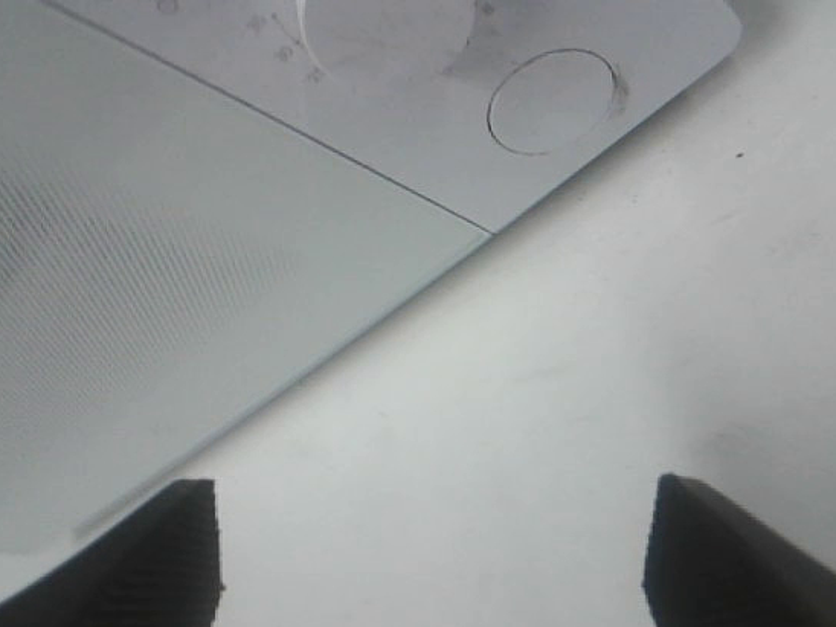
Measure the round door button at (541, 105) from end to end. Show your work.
True span ≈ 3.5 cm
Edge pixels: (491, 126), (611, 77)
Apparent span = √((611 - 491)² + (126 - 77)²) = 130 px
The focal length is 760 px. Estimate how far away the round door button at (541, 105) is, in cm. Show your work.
Distance = focal length · true span / apparent span = 760 · 3.5 / 130 = 20.5 cm
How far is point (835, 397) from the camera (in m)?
0.18
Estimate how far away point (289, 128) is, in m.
0.21
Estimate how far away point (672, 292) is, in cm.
21.5
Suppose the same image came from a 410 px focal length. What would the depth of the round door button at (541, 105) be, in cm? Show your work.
Distance = focal length · true span / apparent span = 410 · 3.5 / 130 = 11.0 cm
